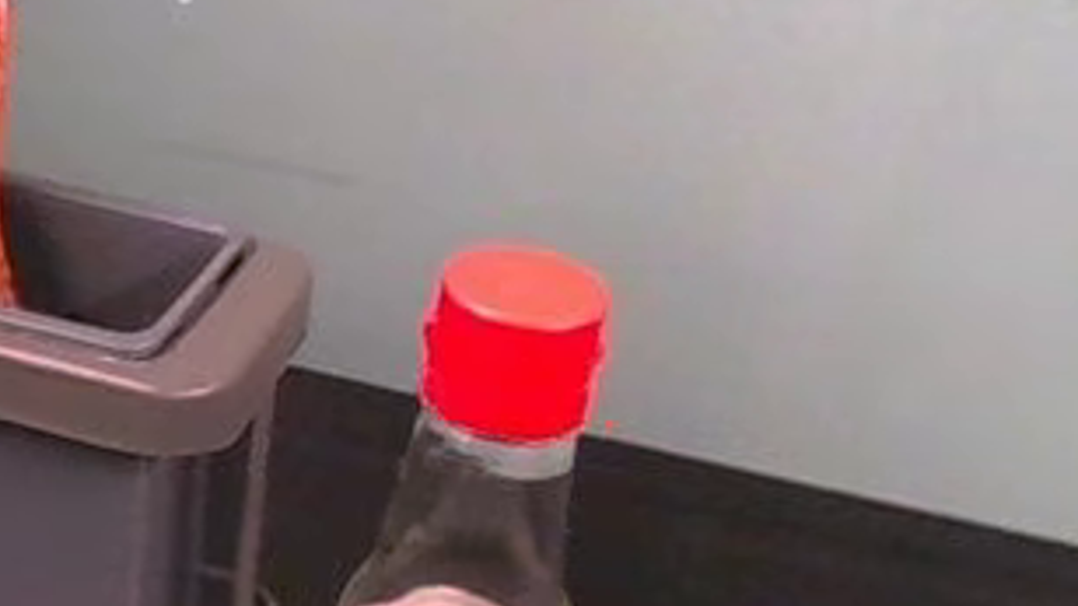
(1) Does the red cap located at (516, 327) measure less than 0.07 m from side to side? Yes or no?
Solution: Yes
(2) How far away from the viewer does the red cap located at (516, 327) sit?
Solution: Around 216 mm
